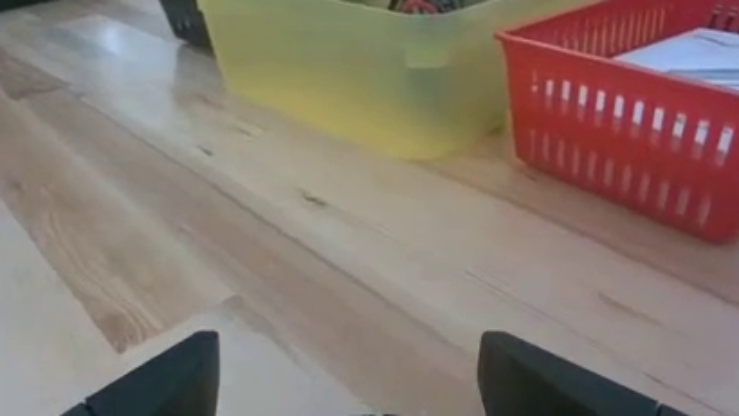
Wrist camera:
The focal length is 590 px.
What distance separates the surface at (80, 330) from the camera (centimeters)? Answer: 18.0cm
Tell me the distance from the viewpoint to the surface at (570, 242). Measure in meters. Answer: 0.224m
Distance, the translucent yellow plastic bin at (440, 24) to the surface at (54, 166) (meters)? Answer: 0.197m
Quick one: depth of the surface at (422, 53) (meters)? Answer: 0.243m
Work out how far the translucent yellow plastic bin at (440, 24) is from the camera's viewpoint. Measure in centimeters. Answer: 23.6cm
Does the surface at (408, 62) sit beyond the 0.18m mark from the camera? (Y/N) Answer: Y
